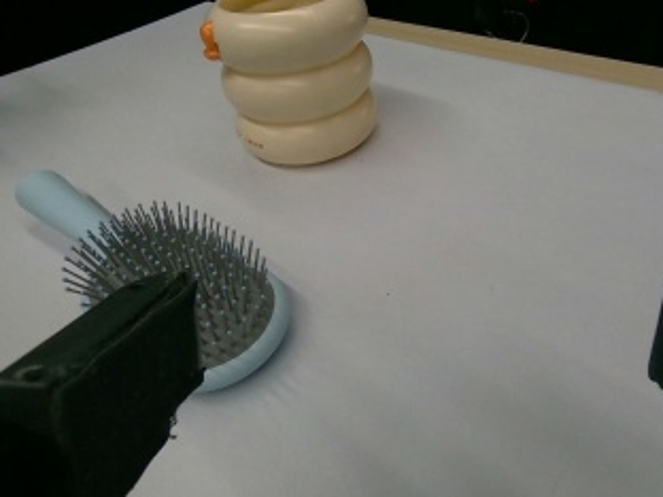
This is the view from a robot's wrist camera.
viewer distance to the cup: 0.28 m
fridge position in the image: no fridge visible
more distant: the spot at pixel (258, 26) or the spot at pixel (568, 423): the spot at pixel (258, 26)
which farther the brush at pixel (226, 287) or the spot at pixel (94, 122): the spot at pixel (94, 122)
